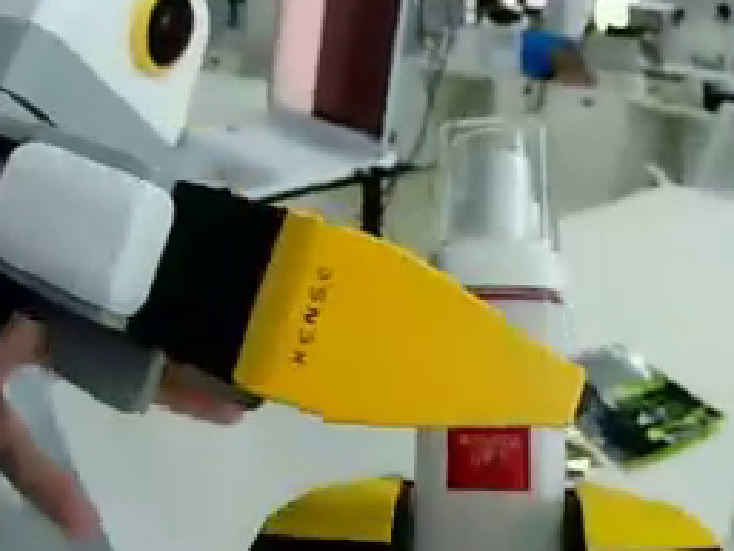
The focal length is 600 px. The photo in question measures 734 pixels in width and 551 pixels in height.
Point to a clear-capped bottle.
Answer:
[486, 435]

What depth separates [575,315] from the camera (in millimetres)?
646

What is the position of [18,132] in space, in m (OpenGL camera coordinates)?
(-0.075, 0.027, -0.110)

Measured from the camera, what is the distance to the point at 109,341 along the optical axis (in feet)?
0.391

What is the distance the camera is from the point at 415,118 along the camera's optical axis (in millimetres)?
3969

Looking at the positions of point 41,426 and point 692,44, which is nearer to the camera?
point 41,426

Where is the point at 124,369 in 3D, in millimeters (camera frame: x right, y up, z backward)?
(-51, -20, -119)

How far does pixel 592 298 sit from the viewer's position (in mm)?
684

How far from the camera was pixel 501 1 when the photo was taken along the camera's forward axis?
5028 millimetres

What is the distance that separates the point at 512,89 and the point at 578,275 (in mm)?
2546

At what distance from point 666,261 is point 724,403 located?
0.353 metres

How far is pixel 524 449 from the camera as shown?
10.4 cm

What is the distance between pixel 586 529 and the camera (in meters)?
0.090

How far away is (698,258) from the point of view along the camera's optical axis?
78.4 cm

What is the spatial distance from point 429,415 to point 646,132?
278.8 cm

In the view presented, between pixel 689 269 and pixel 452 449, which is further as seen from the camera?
pixel 689 269

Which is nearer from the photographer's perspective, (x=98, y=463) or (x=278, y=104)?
(x=98, y=463)

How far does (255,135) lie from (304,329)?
2.701 feet
